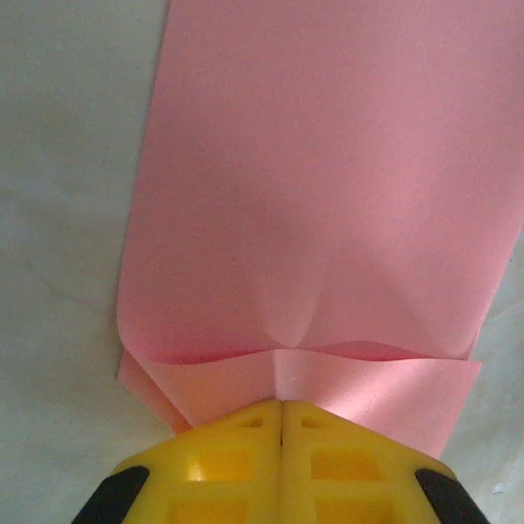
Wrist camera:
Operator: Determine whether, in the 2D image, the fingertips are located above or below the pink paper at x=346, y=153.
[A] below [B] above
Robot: A
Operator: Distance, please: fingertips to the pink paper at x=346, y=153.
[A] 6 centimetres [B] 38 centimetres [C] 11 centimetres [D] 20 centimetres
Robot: A
